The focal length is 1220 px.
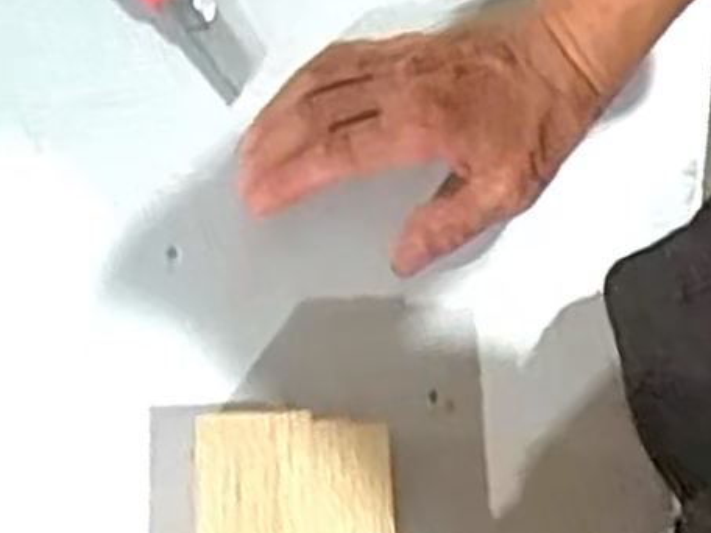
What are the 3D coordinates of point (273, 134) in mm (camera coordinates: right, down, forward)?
(-37, -59, 546)

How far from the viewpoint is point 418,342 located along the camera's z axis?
54.2cm

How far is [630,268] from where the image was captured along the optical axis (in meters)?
0.52

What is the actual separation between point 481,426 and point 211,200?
0.519 ft

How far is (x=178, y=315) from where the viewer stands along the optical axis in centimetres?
55.0

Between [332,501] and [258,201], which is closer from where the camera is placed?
[332,501]

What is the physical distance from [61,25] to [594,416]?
0.31 metres

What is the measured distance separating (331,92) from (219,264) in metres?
0.09

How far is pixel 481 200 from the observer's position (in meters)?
0.52

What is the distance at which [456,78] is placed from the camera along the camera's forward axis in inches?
20.49

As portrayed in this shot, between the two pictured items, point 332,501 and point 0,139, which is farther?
point 0,139

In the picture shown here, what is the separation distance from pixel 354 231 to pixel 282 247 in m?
0.03

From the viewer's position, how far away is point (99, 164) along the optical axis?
555 mm

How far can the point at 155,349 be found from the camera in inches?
21.65

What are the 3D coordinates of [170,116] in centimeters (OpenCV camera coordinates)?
(-8.7, -7.1, 57.0)

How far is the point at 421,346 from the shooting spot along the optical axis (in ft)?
1.78

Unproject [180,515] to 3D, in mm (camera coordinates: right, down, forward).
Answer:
(-76, 108, 536)

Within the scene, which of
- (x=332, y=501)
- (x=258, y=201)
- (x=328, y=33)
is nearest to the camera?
(x=332, y=501)

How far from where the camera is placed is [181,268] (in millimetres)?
550

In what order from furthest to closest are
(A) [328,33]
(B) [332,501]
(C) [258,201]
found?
(A) [328,33] > (C) [258,201] > (B) [332,501]

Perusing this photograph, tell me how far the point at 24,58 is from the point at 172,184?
0.313 feet

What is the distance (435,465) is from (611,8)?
21.0 centimetres
